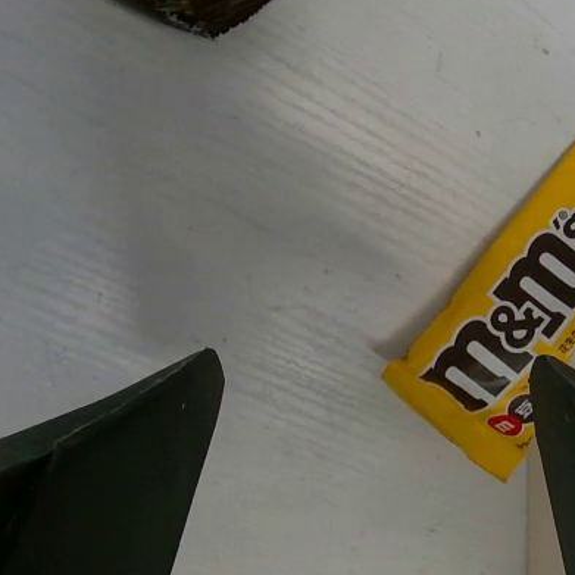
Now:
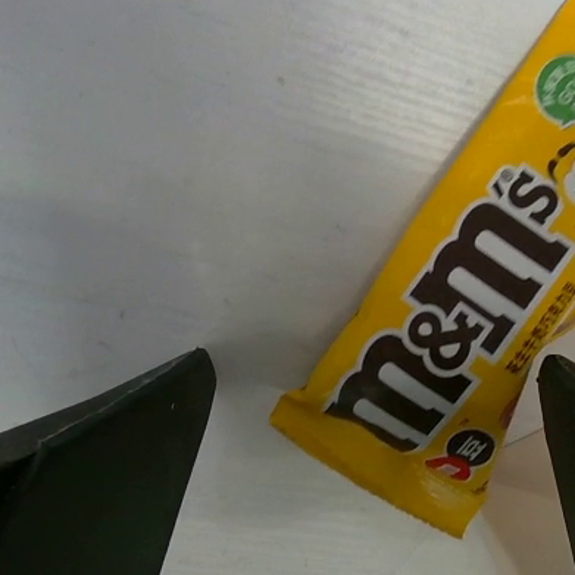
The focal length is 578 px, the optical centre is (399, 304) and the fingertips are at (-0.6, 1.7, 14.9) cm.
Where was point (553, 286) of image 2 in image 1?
out of view
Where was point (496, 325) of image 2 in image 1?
[552, 318]
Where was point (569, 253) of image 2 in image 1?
out of view
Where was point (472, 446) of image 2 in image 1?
[526, 407]
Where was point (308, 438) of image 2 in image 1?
[407, 394]
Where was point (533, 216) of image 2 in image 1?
out of view
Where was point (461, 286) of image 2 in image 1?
[528, 289]
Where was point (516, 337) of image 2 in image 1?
[567, 327]
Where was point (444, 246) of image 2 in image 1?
[517, 260]
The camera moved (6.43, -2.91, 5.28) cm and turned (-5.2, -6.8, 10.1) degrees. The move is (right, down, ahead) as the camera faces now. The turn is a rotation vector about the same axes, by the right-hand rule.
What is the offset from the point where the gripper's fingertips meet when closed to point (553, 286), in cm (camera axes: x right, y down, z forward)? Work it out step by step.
Match in image 1: out of view, so can't triangulate
Depth by eye ≈ 14.6 cm
Right of the camera = (x - centre x) · depth / focal length = (553 - 399) · 14.6 / 578 = 3.9 cm
Down from the camera = (y - centre y) · depth / focal length = (286 - 304) · 14.6 / 578 = -0.5 cm
From the fingertips = (right, down, depth) - fingertips = (3.9, -0.5, 14.6) - (-0.6, 1.7, 14.9) = (4.5, -2.2, -0.3) cm
Would closing now pinch that exact spot? maybe
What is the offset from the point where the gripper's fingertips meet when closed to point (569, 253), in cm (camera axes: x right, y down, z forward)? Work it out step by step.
Match in image 1: out of view, so can't triangulate
Depth by eye ≈ 14.5 cm
Right of the camera = (x - centre x) · depth / focal length = (569 - 399) · 14.5 / 578 = 4.3 cm
Down from the camera = (y - centre y) · depth / focal length = (253 - 304) · 14.5 / 578 = -1.3 cm
From the fingertips = (right, down, depth) - fingertips = (4.3, -1.3, 14.5) - (-0.6, 1.7, 14.9) = (4.9, -3.0, -0.4) cm
Would closing now pinch that exact spot? no
